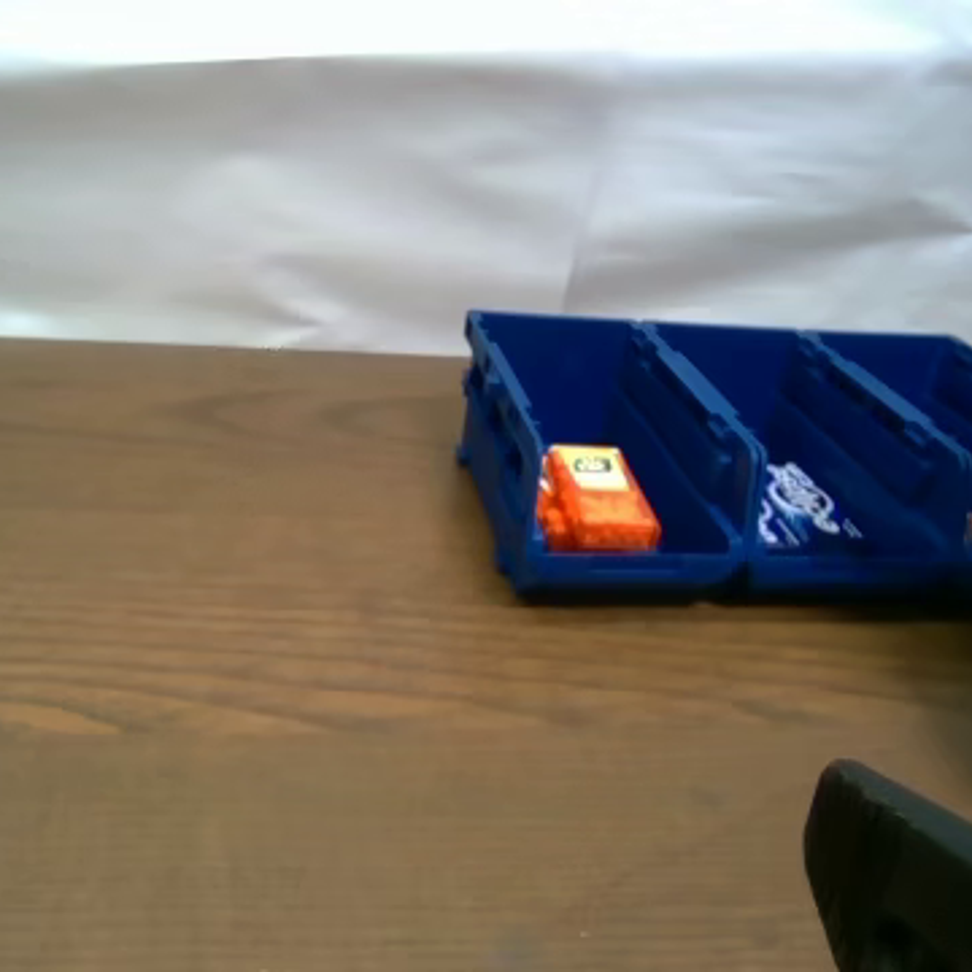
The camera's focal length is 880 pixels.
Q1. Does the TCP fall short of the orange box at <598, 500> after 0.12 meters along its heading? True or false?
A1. true

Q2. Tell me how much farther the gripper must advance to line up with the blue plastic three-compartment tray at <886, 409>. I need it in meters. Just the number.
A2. 0.341

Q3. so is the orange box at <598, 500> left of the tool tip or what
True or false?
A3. false

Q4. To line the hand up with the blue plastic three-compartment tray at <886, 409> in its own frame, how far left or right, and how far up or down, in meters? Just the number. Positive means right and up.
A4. +0.231, -0.081

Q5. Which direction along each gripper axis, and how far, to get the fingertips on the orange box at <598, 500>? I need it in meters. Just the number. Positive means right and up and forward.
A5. +0.085, -0.106, +0.283

